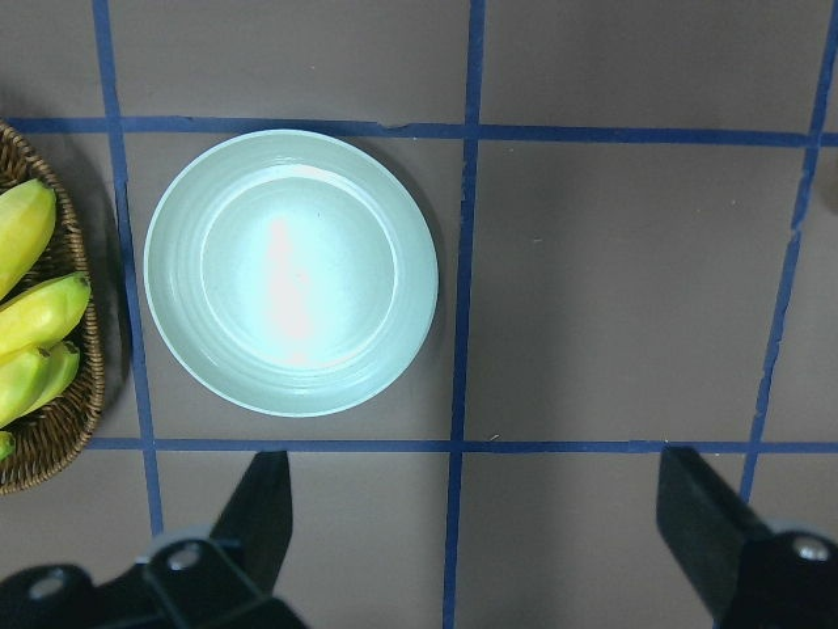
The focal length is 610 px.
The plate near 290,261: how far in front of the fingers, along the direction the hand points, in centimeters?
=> 27.4 cm
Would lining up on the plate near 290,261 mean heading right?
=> No
